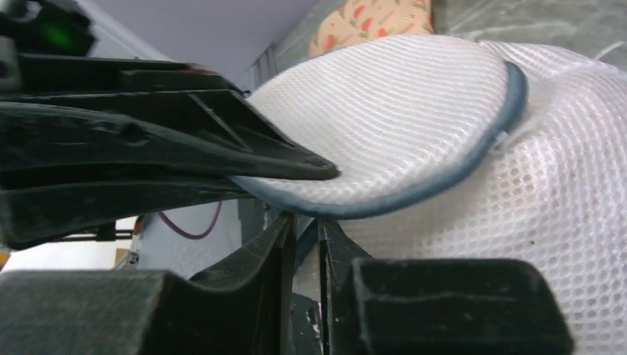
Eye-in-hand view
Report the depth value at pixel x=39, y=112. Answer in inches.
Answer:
Depth: 4.1 in.
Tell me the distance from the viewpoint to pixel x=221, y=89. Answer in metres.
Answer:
I'd say 0.168 m.
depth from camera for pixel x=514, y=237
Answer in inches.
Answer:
4.9 in or so.
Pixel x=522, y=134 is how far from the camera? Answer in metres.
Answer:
Around 0.131 m.
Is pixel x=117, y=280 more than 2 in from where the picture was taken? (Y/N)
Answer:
N
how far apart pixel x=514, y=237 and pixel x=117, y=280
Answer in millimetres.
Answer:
Straight line: 133 mm.
